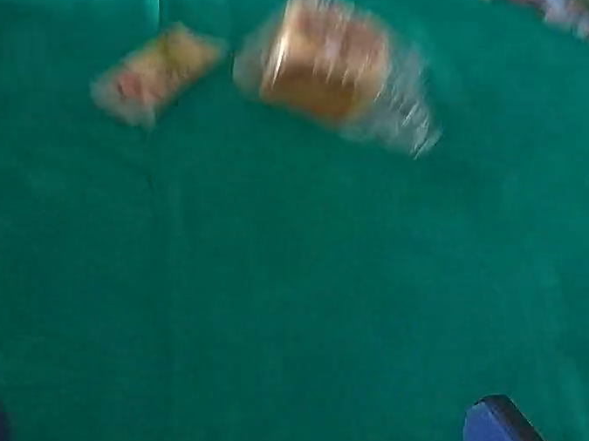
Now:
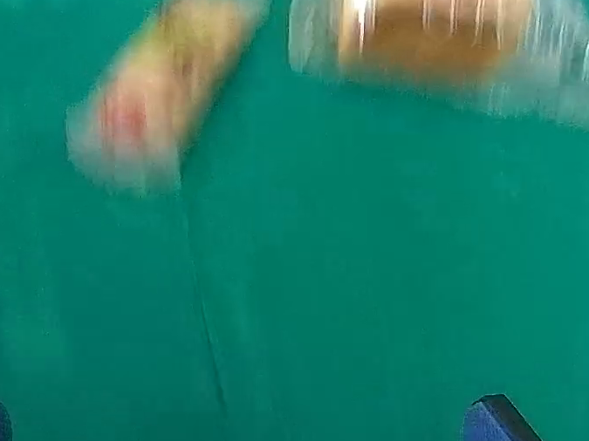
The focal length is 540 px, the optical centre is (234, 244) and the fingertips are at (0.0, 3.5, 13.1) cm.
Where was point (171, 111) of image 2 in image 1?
[158, 90]
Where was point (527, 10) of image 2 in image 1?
[378, 80]
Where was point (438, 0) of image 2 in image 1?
[322, 64]
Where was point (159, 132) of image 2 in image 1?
[149, 98]
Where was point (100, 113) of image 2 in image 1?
[113, 81]
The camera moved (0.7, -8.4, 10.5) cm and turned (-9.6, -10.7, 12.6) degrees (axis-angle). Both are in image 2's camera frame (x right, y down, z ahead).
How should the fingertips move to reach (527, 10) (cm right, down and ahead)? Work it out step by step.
Same point in image 1: (378, 80)
Lens distortion: too large to triangulate
Depth: about 15.0 cm
Right of the camera: about 9.9 cm
Down from the camera: about -7.9 cm
From the fingertips = (right, down, depth) - fingertips = (9.9, -7.9, 15.0) - (0.0, 3.5, 13.1) = (9.9, -11.4, 1.9) cm
Would closing now pinch that exact spot? no
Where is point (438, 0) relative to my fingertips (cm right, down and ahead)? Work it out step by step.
Same point in image 1: (322, 64)
Lens distortion: too large to triangulate
Depth: about 15.4 cm
Right of the camera: about 6.7 cm
Down from the camera: about -8.0 cm
From the fingertips = (right, down, depth) - fingertips = (6.7, -8.0, 15.4) - (0.0, 3.5, 13.1) = (6.7, -11.5, 2.3) cm
Would closing now pinch that exact spot? no
